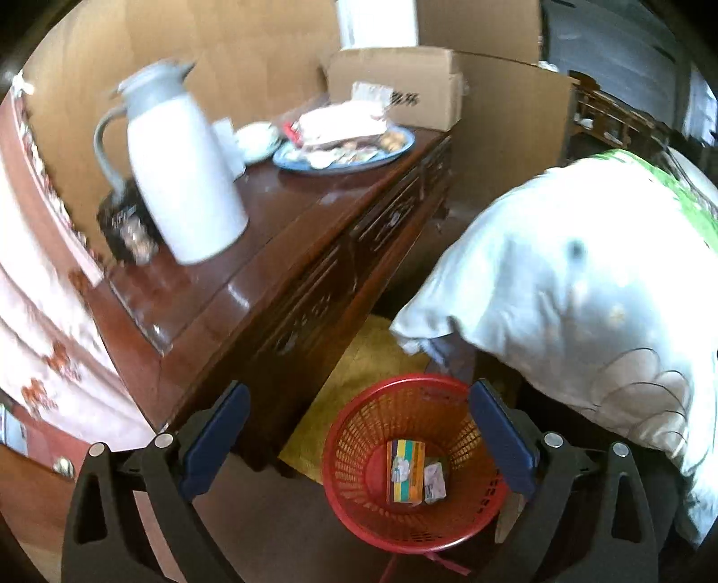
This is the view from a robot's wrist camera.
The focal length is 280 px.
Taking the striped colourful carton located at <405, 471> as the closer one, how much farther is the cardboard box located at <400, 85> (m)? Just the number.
0.234

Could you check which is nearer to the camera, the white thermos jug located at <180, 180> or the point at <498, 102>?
white thermos jug located at <180, 180>

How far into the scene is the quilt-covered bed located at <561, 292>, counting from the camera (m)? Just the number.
0.180

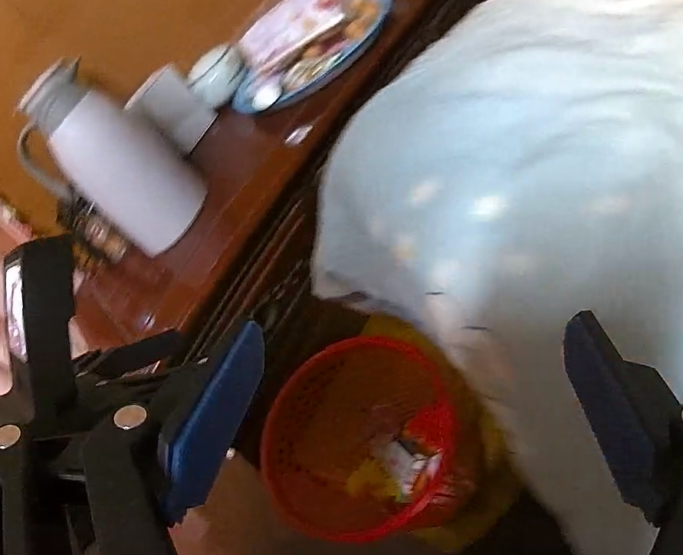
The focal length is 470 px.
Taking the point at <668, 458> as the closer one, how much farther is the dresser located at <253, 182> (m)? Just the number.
0.553

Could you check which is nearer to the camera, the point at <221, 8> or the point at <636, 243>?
point at <636, 243>

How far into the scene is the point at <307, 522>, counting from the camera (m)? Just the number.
0.407

